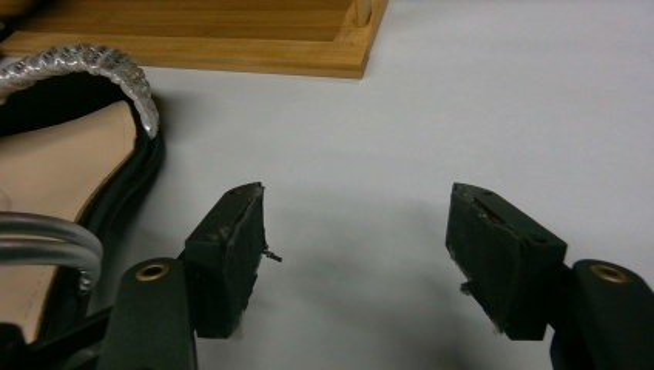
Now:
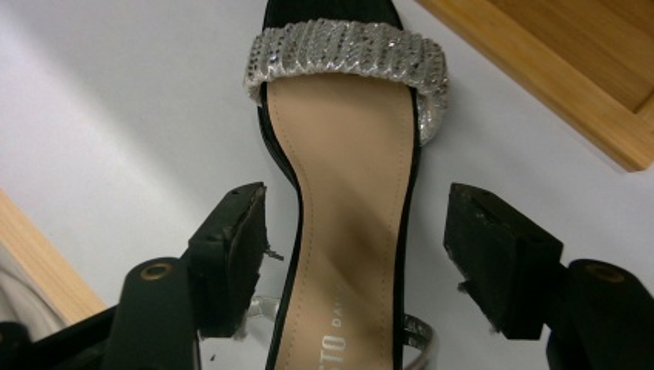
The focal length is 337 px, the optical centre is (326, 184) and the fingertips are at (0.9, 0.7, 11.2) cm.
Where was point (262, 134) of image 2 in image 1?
out of view
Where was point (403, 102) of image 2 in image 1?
[121, 113]
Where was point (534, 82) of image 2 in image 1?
[244, 59]
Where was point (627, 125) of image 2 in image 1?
[330, 49]
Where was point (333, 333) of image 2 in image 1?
out of view
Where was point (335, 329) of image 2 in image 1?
out of view
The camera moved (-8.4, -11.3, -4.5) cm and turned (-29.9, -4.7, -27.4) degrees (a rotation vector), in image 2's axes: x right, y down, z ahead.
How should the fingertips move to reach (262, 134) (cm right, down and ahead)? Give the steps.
Match in image 1: out of view, so can't triangulate
Depth ≈ 18.3 cm
Right of the camera = (x - centre x) × depth / focal length = (262 - 326) × 18.3 / 337 = -3.5 cm
Down from the camera = (y - centre y) × depth / focal length = (134 - 184) × 18.3 / 337 = -2.7 cm
Offset = (right, down, depth) - fingertips = (-3.5, -2.7, 18.3) - (0.9, 0.7, 11.2) = (-4.4, -3.4, 7.1) cm
Would closing now pinch that exact spot? no
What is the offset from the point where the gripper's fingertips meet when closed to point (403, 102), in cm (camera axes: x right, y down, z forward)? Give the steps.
Match in image 1: (121, 113)
Lens distortion: small
Without the rotation = (121, 113) rotated by (29.9, 4.7, 27.4) degrees = (208, -229)
Shift in y = -229 - 102 = -331 px
Pixels from centre = -229 - 184 = -413 px
Depth = (focal length × move down - pixels from centre × move ahead) / shift = (337 × (-11.3) - (-413) × (-4.5)) / (-331) = (-3808.1 - 1858.5) / (-331) = -5666.6 / (-331) = 17.1 cm
Right of the camera = (x - centre x) × depth / focal length = (403 - 326) × 17.1 / 337 = 3.9 cm
Down from the camera = (y - centre y) × depth / focal length = (102 - 184) × 17.1 / 337 = -4.2 cm
Offset = (right, down, depth) - fingertips = (3.9, -4.2, 17.1) - (0.9, 0.7, 11.2) = (3.0, -4.9, 5.9) cm
Would closing now pinch that exact spot? no
